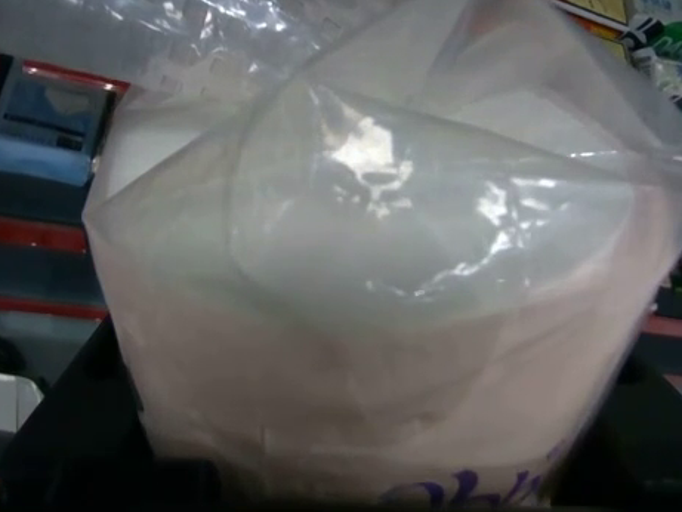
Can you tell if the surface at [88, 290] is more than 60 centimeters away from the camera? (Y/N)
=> Y
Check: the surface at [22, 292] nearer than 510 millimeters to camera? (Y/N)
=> N
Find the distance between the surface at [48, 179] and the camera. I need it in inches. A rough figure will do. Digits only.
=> 24
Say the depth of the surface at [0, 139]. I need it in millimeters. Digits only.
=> 565
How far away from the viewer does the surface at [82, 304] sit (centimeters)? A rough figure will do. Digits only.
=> 94
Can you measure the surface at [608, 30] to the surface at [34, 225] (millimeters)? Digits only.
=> 647
